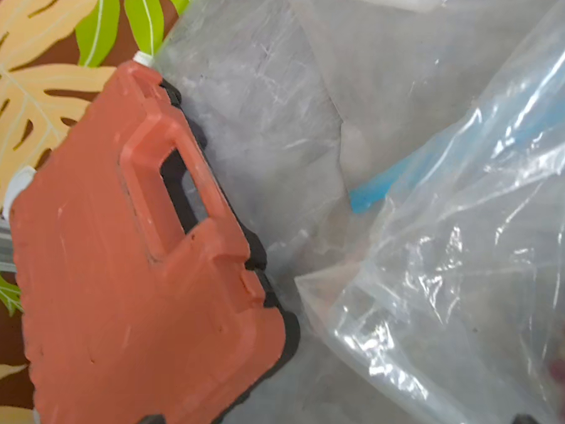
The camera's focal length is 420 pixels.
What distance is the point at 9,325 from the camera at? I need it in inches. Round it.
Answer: 18 inches
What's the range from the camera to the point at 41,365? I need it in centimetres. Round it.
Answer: 33 centimetres
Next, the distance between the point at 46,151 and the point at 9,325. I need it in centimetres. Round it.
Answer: 17 centimetres
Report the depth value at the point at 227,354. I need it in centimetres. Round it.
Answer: 23 centimetres
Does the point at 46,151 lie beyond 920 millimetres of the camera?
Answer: No
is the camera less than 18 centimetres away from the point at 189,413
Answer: No
